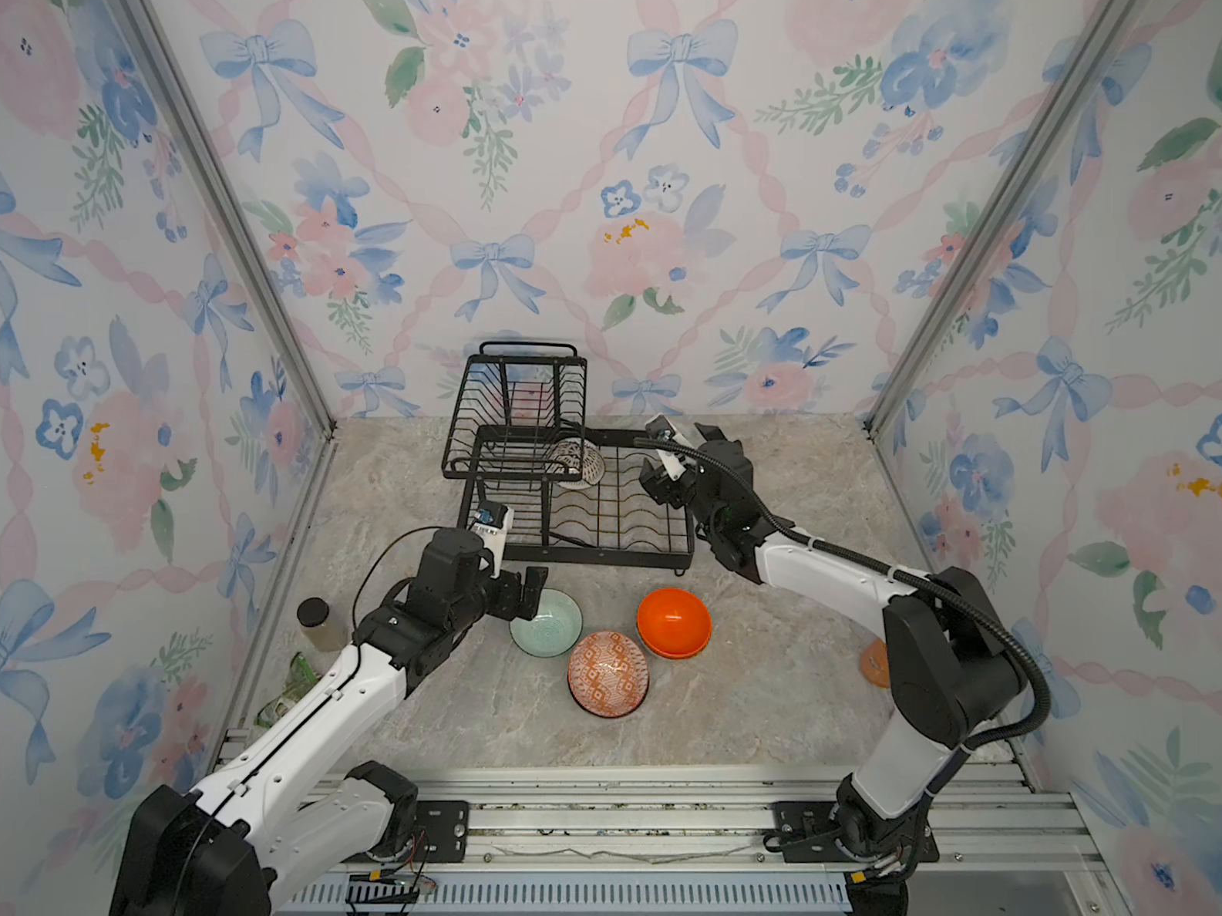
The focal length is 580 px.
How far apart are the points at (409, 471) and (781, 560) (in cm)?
76.3
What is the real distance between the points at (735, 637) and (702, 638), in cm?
9.2
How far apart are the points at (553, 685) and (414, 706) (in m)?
0.209
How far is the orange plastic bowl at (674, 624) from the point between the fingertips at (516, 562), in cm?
27.2
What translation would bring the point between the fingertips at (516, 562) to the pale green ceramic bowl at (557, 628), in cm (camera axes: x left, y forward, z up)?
-5.5, 10.1, -12.0
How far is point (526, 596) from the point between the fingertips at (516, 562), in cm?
9.6
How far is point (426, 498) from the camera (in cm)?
110.7
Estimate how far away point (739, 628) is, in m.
0.941
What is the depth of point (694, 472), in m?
0.799
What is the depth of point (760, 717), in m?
0.855
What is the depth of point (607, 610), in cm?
96.5
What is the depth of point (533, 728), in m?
0.841
